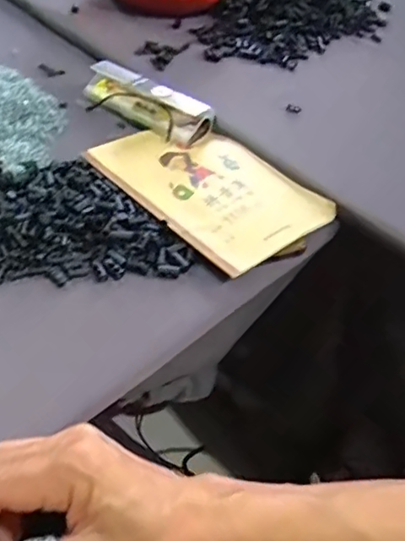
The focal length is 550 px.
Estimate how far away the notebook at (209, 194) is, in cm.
52.0
